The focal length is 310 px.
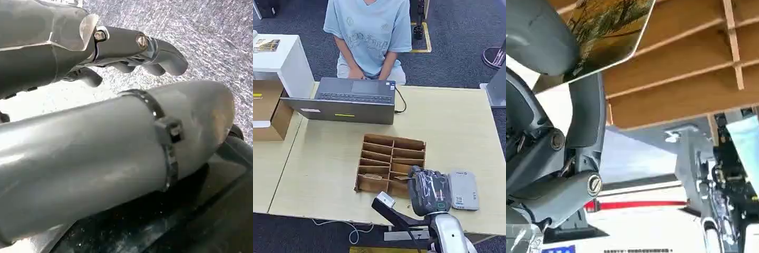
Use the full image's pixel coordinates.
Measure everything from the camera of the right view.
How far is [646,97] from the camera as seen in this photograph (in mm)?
254

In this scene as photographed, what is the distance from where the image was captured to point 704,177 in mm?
2192

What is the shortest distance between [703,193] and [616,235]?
21.421 feet

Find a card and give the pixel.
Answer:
[619, 11]

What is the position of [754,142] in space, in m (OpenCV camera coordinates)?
(0.313, 0.040, 0.877)

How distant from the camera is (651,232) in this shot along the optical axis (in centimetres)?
797.1

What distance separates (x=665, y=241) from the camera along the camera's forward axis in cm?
784.9

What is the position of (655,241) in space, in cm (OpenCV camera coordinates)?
(53.7, 286.0, 789.4)

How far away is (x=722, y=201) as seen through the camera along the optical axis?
2093 mm

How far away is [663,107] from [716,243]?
6.539ft

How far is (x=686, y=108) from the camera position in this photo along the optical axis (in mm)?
245

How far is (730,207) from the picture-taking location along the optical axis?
6.736 ft

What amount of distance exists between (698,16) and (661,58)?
1.79 inches

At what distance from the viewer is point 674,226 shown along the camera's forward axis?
7.864m
